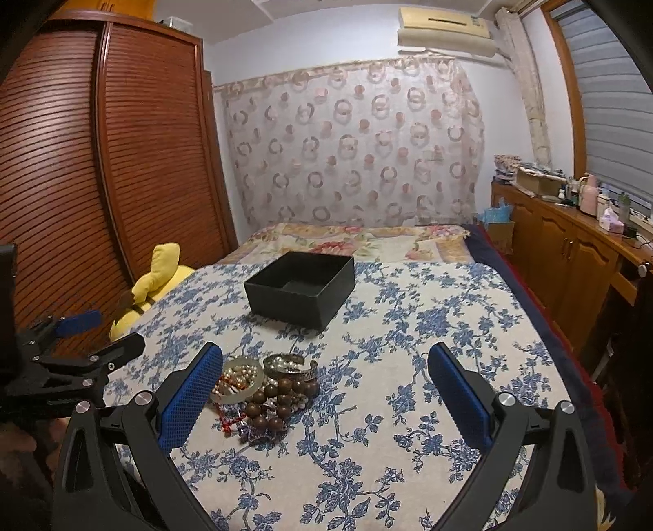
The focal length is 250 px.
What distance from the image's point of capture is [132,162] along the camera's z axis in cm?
71.9

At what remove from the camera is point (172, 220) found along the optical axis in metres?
1.011

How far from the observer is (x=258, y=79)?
172.6 centimetres

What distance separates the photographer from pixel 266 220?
239.1 centimetres

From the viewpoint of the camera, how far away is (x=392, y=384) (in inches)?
9.55

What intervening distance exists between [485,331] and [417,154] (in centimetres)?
199.7

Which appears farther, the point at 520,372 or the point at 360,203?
the point at 360,203

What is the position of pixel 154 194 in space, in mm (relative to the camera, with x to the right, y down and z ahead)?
(-751, -357, 879)

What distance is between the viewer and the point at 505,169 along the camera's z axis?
5.230 ft

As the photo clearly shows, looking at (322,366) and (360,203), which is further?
(360,203)

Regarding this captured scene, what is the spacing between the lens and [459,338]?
0.281 metres

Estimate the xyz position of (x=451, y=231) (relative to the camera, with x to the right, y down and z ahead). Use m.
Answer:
(0.752, -0.265, 1.353)

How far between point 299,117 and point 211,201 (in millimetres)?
1186

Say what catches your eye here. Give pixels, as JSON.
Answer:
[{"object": "wooden cabinet", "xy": [571, 261]}]

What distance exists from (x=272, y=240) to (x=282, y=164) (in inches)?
41.31

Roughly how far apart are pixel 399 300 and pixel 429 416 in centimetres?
20.5

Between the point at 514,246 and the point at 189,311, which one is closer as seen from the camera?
the point at 189,311

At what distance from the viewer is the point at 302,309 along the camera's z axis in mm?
328
